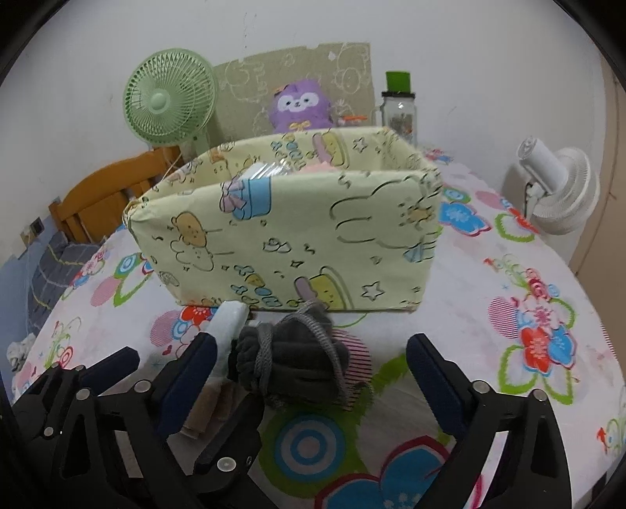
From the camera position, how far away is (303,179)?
102 mm

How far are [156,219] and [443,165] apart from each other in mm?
473

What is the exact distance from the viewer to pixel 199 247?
131 millimetres

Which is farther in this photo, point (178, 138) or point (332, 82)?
point (332, 82)

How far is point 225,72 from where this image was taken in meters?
0.44

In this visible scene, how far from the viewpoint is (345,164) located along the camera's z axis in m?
0.23

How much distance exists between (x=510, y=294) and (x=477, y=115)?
612 mm

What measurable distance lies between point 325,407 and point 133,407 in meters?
0.10

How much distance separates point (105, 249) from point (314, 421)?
1.449 ft

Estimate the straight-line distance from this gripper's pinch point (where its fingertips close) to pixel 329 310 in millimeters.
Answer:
35

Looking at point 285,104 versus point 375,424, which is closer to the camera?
point 375,424

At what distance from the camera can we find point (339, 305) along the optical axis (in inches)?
6.11

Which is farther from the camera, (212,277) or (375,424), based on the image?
(212,277)

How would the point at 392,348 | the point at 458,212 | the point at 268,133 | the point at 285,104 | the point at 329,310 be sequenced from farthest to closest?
the point at 268,133, the point at 285,104, the point at 458,212, the point at 329,310, the point at 392,348

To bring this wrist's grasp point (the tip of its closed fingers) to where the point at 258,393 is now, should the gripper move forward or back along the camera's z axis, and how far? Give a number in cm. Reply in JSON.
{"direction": "back", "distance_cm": 2.4}

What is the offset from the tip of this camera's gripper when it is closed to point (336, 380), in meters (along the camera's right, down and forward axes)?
(0.011, 0.018, -0.021)

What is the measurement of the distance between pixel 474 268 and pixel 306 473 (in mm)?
200

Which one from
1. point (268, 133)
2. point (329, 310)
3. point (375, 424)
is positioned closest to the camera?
point (375, 424)

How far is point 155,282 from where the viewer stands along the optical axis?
221mm

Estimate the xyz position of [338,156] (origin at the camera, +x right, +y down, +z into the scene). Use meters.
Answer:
(0.027, -0.113, 0.224)

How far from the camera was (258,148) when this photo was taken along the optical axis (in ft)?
0.75

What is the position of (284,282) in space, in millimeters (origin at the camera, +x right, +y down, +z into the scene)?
(-16, 9, 146)

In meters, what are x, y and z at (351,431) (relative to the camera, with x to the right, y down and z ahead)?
(0.021, 0.085, 0.104)

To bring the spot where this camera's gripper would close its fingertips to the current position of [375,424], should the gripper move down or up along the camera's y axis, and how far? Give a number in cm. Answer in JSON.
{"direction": "down", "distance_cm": 4.6}

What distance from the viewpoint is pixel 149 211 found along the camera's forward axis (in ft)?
0.38

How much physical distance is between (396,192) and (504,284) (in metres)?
0.15

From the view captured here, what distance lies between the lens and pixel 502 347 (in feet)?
0.39
